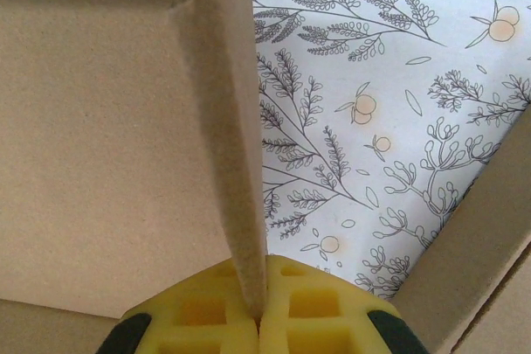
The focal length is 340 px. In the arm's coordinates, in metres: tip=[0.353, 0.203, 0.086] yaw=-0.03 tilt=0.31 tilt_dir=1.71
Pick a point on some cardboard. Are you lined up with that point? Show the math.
Cardboard: at (116, 140)
Where the gripper would land: (264, 198)
Error right in the picture ≈ -0.052 m
Error up in the picture ≈ 0.034 m
Picture right, in the arm's axes = (cos(yaw), sin(yaw)) = (cos(-0.03), sin(-0.03)) = (1.000, -0.030)
Picture up, in the arm's axes = (-sin(yaw), cos(yaw)) = (0.030, 1.000)
Move = error right × picture right + error up × picture up = -0.052 × (1.000, -0.030) + 0.034 × (0.030, 1.000) = (-0.051, 0.036) m
Target = tip + move = (0.353, 0.203) + (-0.051, 0.036) = (0.302, 0.239) m
Distance to move = √((-0.051)² + 0.036²) = 0.062 m
Lined up (within 0.02 m)? 0.062 ≥ 0.02, so no
